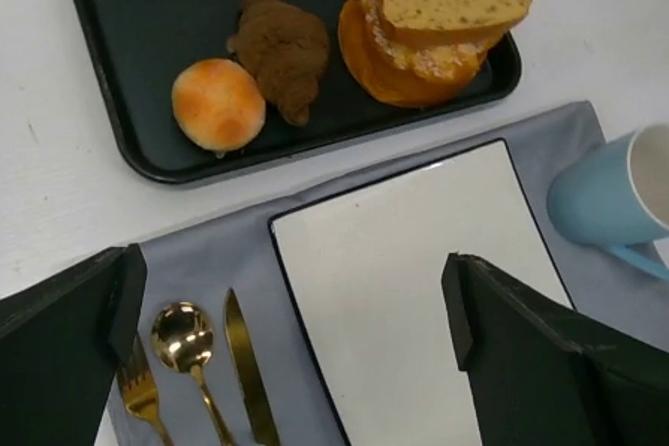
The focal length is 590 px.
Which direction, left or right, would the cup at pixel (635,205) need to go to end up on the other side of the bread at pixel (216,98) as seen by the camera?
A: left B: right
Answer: A
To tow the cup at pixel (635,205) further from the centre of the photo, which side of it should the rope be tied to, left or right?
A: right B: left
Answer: A
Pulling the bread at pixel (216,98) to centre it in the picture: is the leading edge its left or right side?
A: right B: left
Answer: A
